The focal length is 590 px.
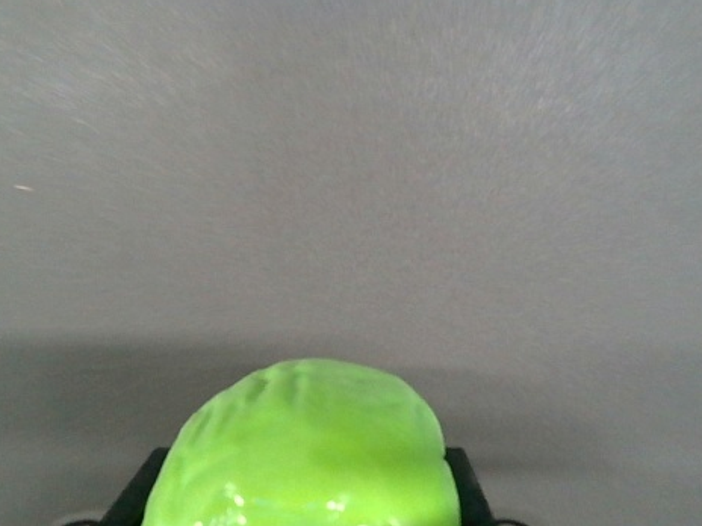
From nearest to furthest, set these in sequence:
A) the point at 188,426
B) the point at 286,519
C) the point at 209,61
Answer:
the point at 286,519 < the point at 188,426 < the point at 209,61

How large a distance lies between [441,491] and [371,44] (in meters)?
0.138

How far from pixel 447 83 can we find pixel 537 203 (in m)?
0.049

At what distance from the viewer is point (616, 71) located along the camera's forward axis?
190mm

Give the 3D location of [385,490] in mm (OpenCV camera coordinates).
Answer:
(6, 42, 107)

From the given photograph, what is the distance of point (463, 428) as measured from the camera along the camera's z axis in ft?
0.647

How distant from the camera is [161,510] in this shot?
110 millimetres

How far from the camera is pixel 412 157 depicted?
0.191 metres

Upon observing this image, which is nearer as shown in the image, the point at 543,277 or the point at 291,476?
the point at 291,476

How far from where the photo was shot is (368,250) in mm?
193

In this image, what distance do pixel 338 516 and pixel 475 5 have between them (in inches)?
6.25

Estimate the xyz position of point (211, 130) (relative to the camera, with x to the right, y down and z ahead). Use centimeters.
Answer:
(-4.6, -4.3, 19.1)

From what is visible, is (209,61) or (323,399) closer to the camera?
(323,399)

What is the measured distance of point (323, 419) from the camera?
4.61 inches

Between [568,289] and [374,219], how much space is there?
6.8 cm

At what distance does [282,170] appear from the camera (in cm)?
19.1

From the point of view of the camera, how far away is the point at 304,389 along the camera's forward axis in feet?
0.409

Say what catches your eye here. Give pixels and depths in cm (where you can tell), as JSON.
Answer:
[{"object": "plain grey tabletop", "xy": [332, 106]}, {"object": "apple", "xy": [301, 501], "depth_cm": 10.4}]
